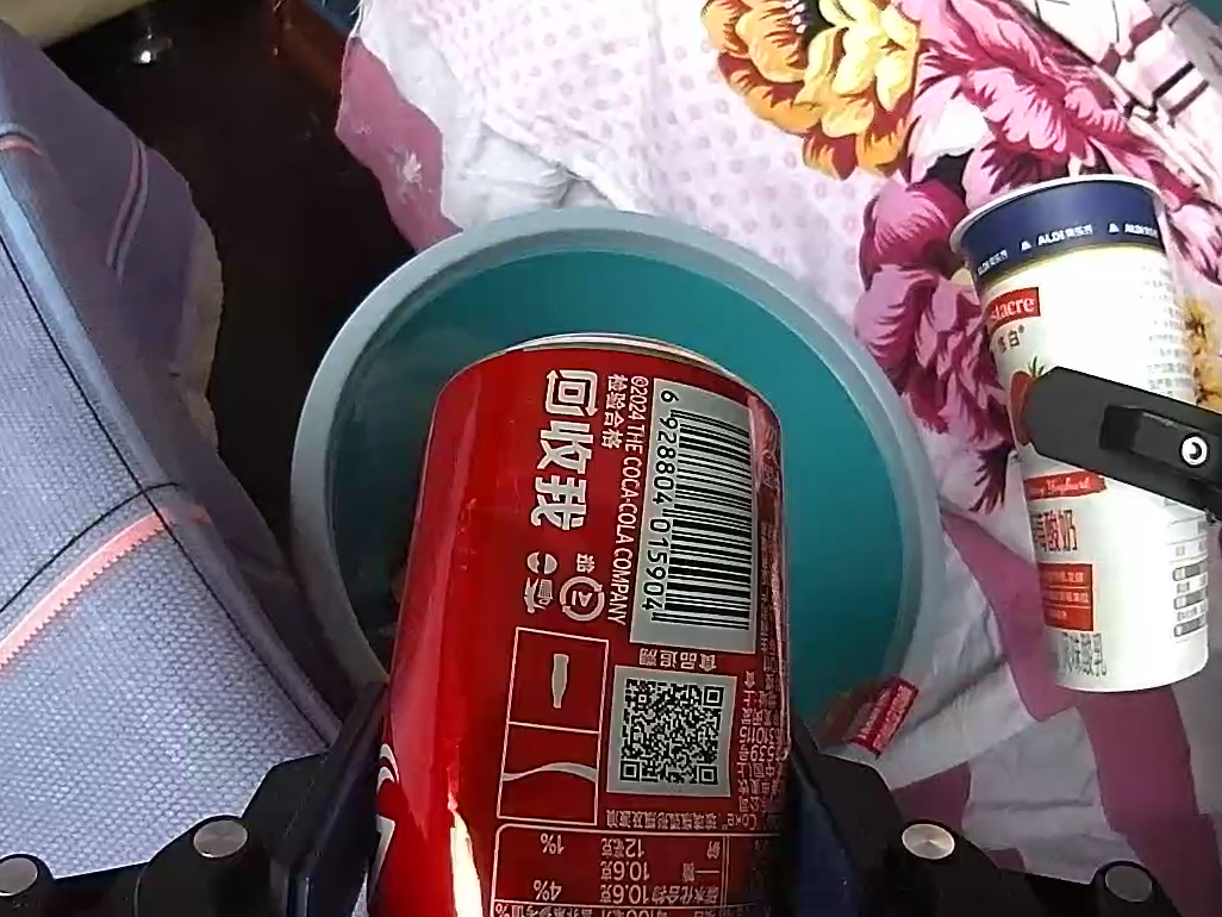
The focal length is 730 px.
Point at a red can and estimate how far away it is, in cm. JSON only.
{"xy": [586, 730], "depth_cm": 8.3}
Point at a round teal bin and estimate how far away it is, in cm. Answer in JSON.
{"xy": [553, 273], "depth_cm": 28.5}
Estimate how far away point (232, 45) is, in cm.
85.6
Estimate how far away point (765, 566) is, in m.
0.10
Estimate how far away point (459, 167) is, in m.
0.40
